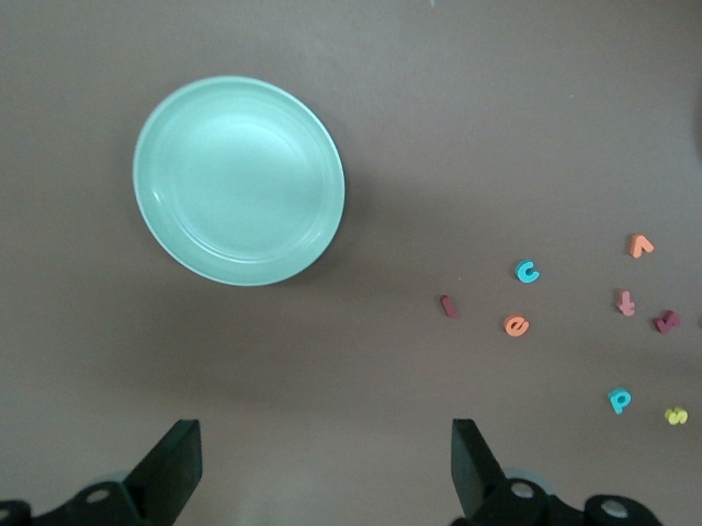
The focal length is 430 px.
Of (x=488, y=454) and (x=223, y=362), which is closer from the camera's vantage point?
(x=488, y=454)

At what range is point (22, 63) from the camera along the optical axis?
381 millimetres

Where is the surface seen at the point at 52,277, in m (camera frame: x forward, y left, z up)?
(0.451, 0.324, -0.011)

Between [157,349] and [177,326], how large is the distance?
0.131ft

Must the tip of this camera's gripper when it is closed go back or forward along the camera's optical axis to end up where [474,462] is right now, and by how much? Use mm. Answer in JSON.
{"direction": "back", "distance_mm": 45}

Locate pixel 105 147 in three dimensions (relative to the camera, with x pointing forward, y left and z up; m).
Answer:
(0.408, 0.241, 0.117)

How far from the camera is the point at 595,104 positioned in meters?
0.413

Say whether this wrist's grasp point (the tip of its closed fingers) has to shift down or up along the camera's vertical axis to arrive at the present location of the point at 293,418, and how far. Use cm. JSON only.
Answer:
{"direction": "down", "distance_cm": 12.5}

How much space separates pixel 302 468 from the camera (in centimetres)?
55.5

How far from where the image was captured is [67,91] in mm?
390

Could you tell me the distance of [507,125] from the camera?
41.7 centimetres

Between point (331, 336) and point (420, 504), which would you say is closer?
point (331, 336)

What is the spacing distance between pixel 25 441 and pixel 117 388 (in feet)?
0.478

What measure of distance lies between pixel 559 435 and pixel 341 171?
0.448 meters

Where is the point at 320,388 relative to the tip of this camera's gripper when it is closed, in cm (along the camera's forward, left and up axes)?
(34.9, 3.0, -8.4)

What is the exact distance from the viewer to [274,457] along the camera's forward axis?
1.794 ft

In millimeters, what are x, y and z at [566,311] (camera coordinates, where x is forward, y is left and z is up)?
(492, -247, -51)

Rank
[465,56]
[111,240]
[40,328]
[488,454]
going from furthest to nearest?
[40,328]
[111,240]
[465,56]
[488,454]

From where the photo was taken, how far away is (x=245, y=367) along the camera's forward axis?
49.9cm

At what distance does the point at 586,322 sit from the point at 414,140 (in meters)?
0.298

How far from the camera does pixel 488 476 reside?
114 millimetres

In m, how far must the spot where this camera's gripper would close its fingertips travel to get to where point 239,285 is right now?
0.295

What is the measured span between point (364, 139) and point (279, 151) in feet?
0.276

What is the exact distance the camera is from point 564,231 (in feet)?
1.503

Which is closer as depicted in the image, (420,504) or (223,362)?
(223,362)

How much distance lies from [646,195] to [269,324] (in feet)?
1.417

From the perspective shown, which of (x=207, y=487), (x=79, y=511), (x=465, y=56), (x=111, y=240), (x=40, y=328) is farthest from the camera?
(x=207, y=487)
